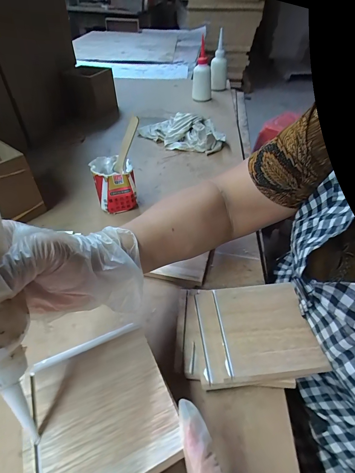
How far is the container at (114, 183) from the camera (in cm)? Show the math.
Edges: (107, 156), (123, 212)
True size ≈ 10.2 cm
Size in the image = √((123 - 107)² + (212 - 156)²) = 58 px
Focal length ≈ 270 px
Distance from the camera = focal length × true size / size in the image = 270 × 10.2 / 58 = 47.5 cm
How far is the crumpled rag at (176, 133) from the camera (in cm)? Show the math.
Edges: (138, 129), (225, 141)
True size ≈ 22.0 cm
Size in the image = √((225 - 138)² + (141 - 129)²) = 88 px
Distance from the camera = focal length × true size / size in the image = 270 × 22.0 / 88 = 67.5 cm
